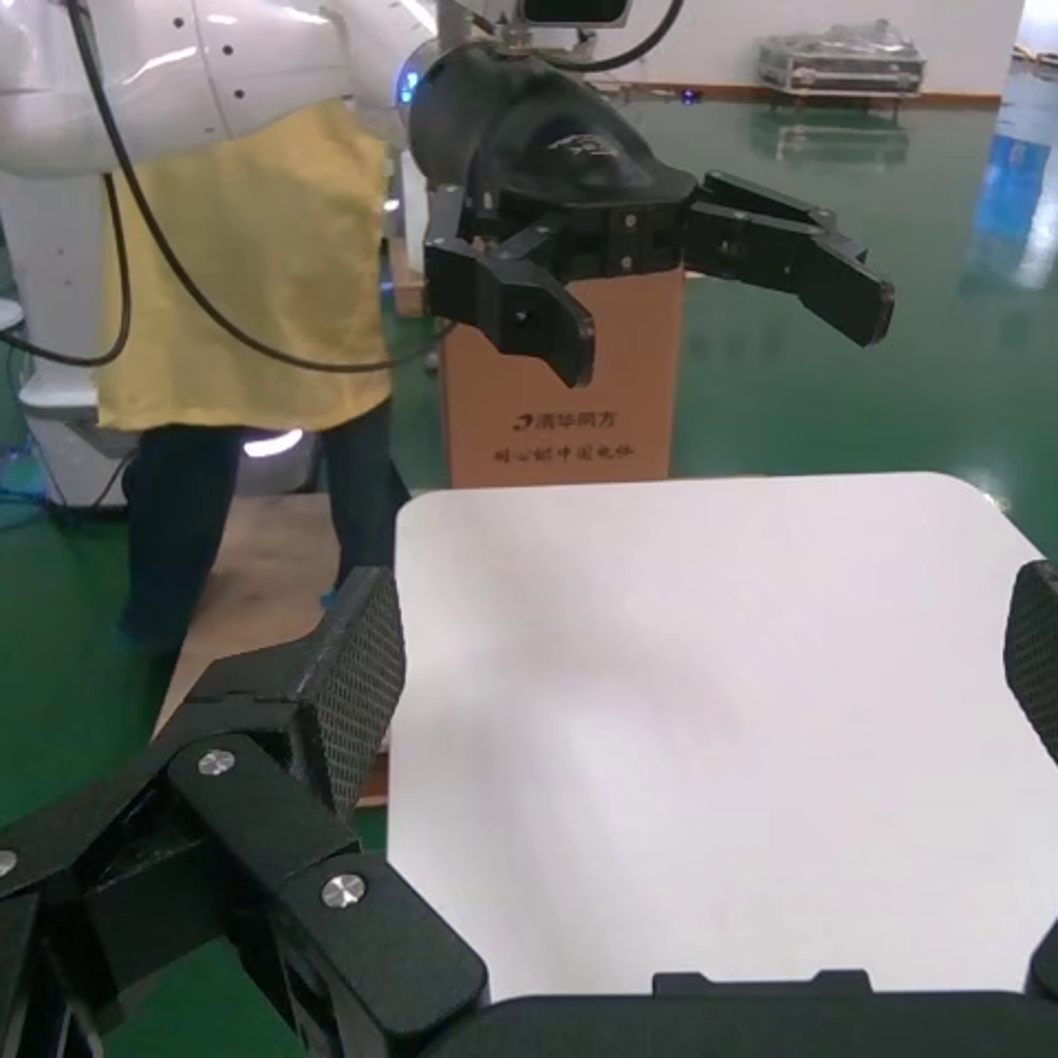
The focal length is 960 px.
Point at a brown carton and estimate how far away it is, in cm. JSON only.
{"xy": [558, 408], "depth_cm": 164.5}
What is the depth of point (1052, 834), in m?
0.585
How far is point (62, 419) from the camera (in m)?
1.973
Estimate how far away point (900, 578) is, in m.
0.797
